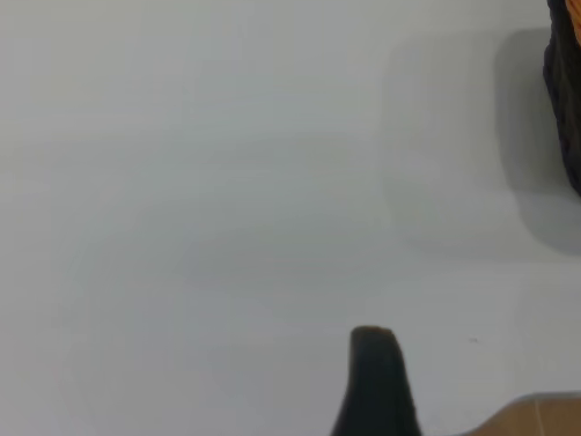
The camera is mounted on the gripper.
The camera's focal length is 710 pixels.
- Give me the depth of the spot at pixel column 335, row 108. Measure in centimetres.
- around 56.6 cm
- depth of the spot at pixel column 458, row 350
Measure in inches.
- around 18.9 in
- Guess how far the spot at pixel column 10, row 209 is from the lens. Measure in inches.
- around 20.8 in
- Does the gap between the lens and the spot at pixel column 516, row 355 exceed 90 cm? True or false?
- false
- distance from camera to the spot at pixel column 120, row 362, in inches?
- around 18.8 in
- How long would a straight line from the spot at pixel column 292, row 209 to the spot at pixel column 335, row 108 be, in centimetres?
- around 9.7 cm
